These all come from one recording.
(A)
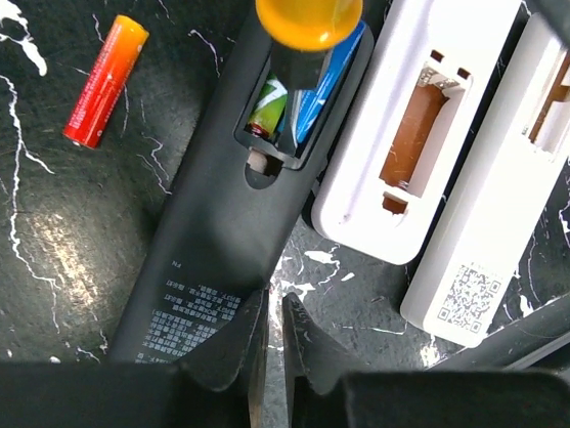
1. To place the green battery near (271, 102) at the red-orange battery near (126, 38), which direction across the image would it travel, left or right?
left
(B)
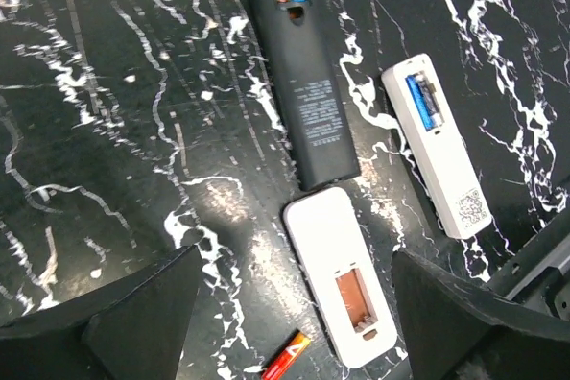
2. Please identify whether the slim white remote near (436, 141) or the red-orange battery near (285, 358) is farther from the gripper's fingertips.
slim white remote
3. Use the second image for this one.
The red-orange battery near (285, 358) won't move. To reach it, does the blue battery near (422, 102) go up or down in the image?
down
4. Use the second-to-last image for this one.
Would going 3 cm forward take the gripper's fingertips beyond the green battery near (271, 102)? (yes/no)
No
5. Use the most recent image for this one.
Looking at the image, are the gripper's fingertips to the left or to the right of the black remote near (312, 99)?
left
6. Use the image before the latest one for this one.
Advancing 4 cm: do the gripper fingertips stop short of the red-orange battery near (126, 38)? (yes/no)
Yes
